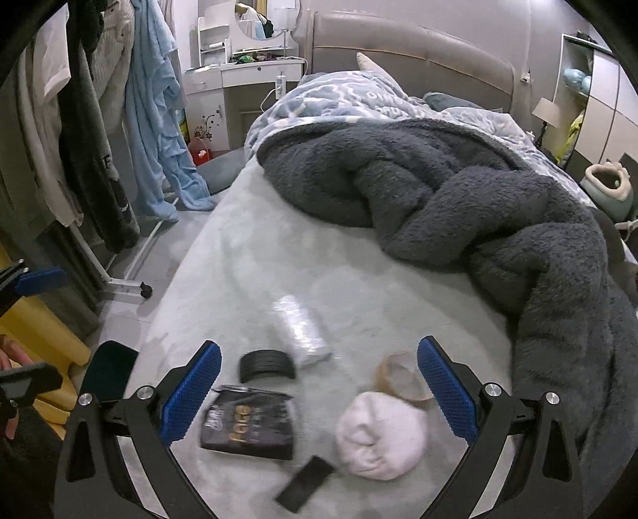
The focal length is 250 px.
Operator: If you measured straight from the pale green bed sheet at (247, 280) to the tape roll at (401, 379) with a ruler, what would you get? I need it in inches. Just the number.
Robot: 7.5
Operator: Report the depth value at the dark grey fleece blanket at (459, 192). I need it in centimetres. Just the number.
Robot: 22.5
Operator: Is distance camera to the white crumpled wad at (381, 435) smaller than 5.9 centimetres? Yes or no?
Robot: no
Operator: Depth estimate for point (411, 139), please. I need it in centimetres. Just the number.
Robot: 28.1
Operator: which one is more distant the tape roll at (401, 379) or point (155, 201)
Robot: point (155, 201)
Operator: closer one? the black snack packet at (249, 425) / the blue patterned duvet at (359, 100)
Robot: black snack packet
